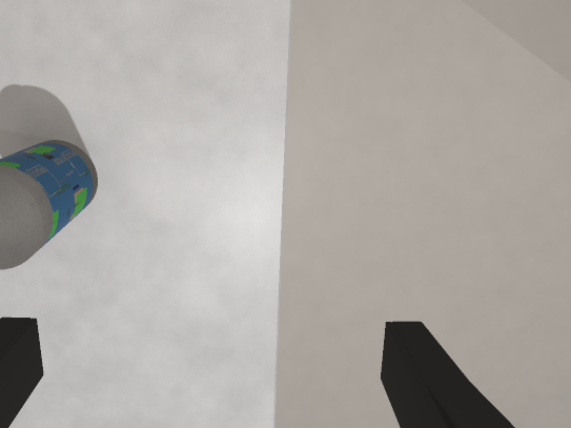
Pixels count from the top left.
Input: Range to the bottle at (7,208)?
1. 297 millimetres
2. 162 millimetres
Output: 1
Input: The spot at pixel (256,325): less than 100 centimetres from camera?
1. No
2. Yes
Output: 2
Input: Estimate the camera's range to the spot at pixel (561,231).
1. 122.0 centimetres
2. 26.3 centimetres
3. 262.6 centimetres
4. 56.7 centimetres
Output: 1
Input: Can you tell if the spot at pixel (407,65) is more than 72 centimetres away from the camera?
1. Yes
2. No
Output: 1
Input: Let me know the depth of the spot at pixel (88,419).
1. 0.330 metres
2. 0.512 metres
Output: 2
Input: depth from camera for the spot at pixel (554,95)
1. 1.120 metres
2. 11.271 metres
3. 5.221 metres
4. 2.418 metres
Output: 1
